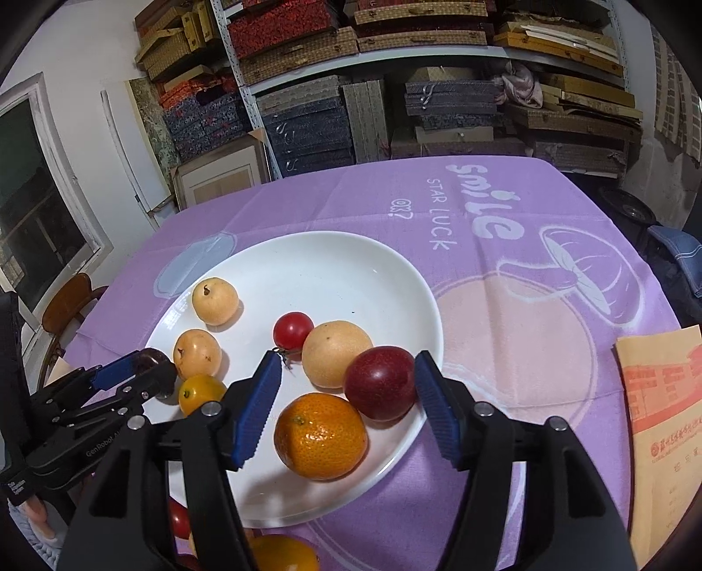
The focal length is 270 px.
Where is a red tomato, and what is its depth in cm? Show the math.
Location: (292, 330)
Edge pixels: (281, 348), (302, 312)
Size in pixels = √((302 − 281)² + (348 − 312)²) = 42 px
Real size ≈ 3.0 cm
Distance = focal length × real size / size in pixels = 270 × 3.0 / 42 = 19.3 cm
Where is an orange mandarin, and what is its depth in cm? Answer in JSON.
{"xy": [320, 435], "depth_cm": 11.1}
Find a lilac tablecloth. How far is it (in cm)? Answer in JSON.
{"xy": [548, 351], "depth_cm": 15.4}
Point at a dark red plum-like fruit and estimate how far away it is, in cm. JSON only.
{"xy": [381, 383], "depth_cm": 12.6}
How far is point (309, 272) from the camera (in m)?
0.259
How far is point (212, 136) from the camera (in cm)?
117.5
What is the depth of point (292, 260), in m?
0.268
